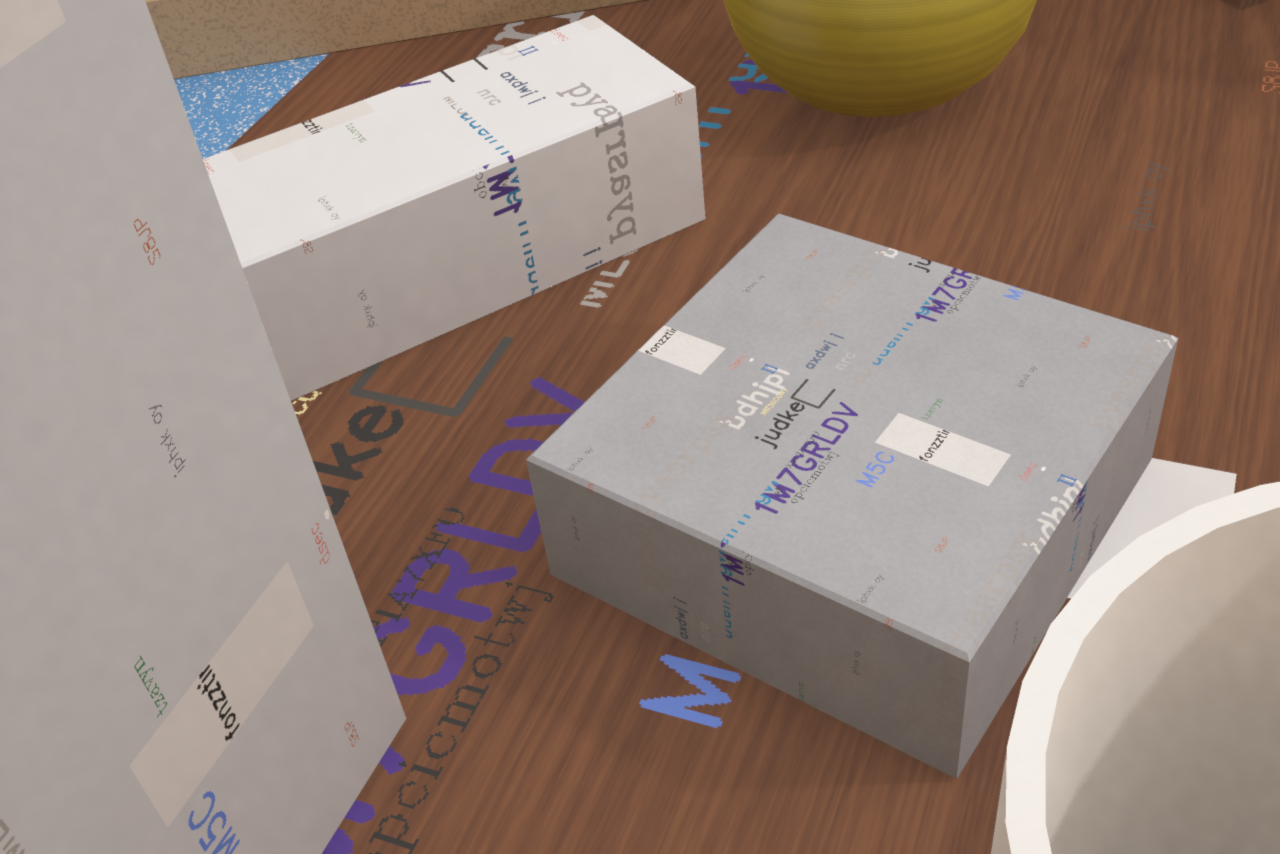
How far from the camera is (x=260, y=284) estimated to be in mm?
277

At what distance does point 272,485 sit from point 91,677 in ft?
0.12

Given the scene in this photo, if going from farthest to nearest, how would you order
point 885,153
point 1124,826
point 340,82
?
point 340,82
point 885,153
point 1124,826

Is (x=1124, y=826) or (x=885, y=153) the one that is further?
(x=885, y=153)

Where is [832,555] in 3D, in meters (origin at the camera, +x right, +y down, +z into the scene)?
(0.029, 0.020, 0.210)

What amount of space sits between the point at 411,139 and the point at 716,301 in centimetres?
8.7

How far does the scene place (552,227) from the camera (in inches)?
12.15

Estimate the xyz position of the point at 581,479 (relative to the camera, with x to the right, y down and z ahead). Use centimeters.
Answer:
(-1.0, 0.9, 22.8)

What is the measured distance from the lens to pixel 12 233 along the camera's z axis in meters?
0.14

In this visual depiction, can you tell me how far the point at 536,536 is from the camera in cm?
26.2

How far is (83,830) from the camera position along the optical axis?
16.3 cm

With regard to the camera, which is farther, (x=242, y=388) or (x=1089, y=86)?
(x=1089, y=86)

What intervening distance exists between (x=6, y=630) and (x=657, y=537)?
0.345ft

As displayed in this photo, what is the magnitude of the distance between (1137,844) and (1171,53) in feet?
0.88

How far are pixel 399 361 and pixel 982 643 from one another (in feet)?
0.51

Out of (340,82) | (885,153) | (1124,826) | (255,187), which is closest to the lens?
(1124,826)

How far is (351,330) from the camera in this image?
0.29 metres

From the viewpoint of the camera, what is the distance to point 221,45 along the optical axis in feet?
1.34

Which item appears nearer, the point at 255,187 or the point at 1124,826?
the point at 1124,826

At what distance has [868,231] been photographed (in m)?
0.32

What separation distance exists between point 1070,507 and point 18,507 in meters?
0.15

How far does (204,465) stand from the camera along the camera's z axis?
0.557 feet

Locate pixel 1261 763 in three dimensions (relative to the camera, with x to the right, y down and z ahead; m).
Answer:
(0.071, 0.039, 0.157)
